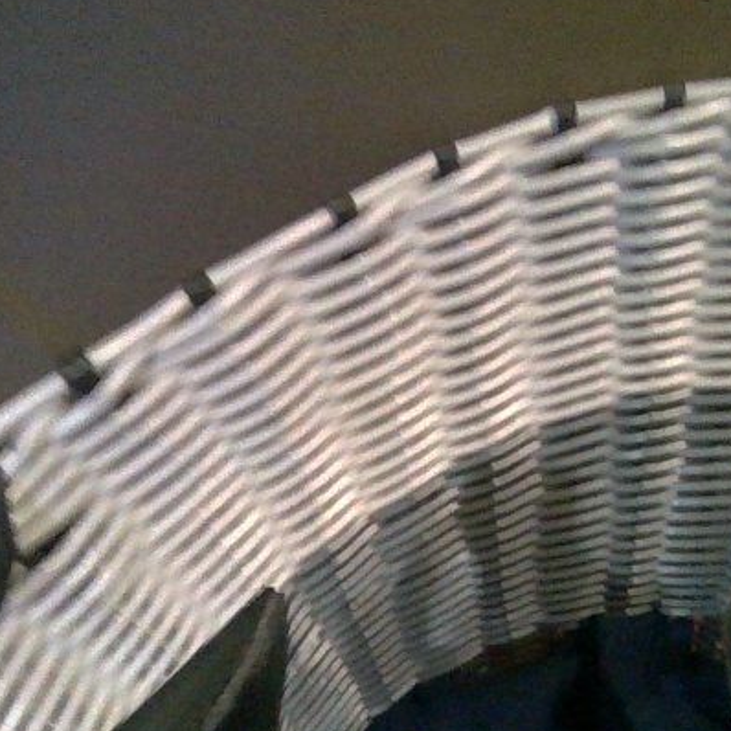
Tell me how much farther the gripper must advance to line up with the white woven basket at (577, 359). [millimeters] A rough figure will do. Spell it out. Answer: One hundred seventy-two millimetres.
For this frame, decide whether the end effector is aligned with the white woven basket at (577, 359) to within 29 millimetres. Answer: No.
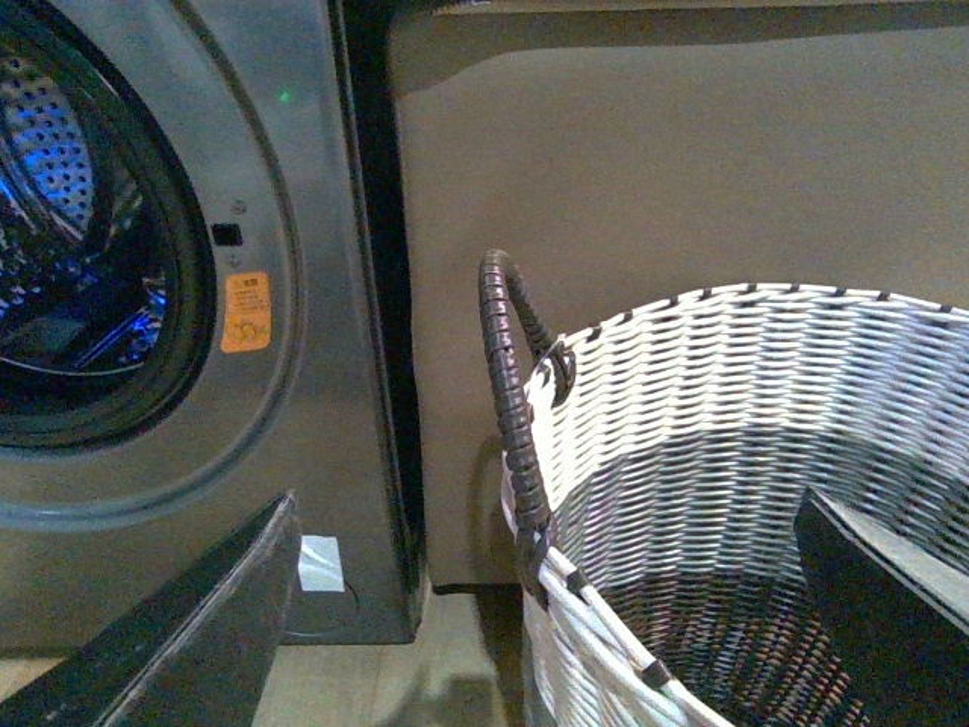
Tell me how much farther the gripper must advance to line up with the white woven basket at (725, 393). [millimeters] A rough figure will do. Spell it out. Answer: Three hundred eleven millimetres.
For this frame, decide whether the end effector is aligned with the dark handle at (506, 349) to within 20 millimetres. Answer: No.
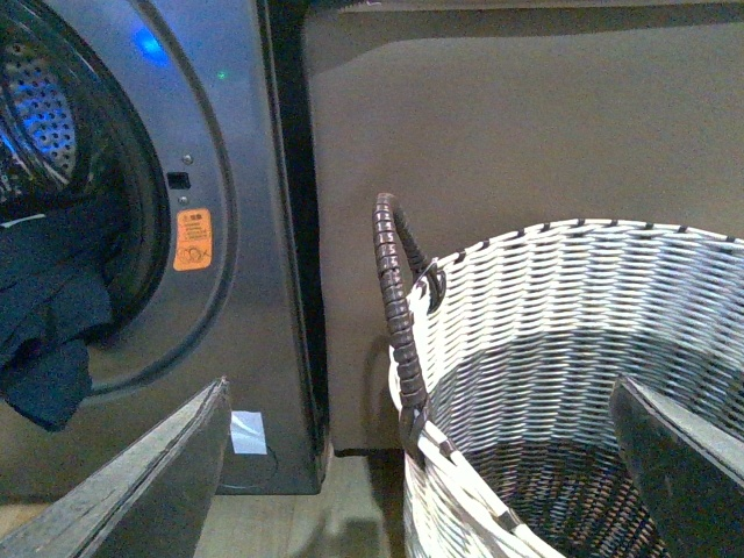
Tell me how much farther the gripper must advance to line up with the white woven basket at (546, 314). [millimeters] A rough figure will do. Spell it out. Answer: Three hundred six millimetres.
